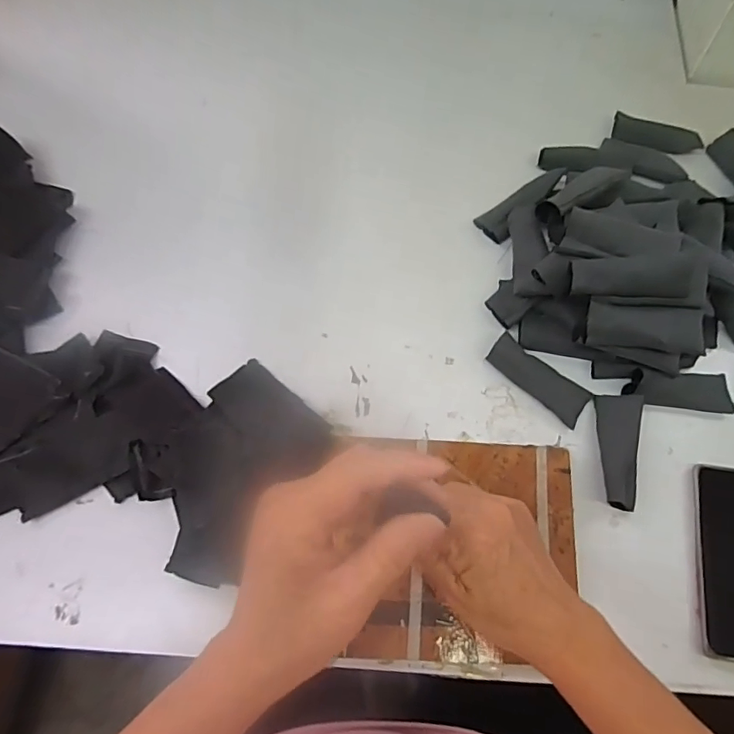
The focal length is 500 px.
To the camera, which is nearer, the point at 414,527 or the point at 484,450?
the point at 414,527

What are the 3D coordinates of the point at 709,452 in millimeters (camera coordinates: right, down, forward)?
(327, 81, 439)

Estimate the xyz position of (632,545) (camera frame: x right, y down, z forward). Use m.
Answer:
(0.235, 0.157, 0.409)

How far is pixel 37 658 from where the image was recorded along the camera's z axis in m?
0.998

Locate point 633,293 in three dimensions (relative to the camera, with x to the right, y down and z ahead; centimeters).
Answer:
(23.3, -6.3, 41.5)

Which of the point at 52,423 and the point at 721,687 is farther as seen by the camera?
the point at 52,423

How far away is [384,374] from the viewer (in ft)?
1.614

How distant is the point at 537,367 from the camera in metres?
0.472

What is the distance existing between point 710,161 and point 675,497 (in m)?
0.414

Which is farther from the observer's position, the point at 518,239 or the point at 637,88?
the point at 637,88

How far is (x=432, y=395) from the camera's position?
0.480 meters

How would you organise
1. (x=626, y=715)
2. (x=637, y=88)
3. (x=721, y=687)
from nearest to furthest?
(x=626, y=715)
(x=721, y=687)
(x=637, y=88)

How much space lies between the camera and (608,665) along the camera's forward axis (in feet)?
0.852

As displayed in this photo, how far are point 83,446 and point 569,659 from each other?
42.2cm

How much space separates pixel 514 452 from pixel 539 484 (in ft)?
0.115

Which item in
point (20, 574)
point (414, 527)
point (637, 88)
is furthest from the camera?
point (637, 88)

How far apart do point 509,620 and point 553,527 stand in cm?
17.3

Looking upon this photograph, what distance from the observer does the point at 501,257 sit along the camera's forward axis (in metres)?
0.532

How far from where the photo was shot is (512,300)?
0.497 m

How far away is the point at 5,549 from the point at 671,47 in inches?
37.16

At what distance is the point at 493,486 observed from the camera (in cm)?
42.9

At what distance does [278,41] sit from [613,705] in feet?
2.609

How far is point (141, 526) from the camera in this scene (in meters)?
0.449
